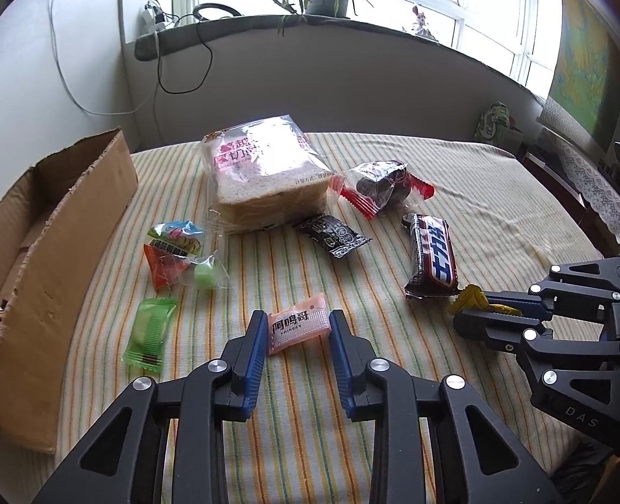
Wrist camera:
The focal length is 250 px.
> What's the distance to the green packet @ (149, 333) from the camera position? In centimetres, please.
approximately 11 centimetres
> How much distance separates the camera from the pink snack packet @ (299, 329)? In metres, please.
approximately 0.12 metres
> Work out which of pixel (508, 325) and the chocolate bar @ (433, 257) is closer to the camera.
pixel (508, 325)
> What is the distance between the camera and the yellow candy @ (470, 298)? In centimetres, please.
approximately 12 centimetres
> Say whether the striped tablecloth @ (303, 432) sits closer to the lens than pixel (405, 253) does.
yes
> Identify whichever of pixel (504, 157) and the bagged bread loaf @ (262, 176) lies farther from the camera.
pixel (504, 157)
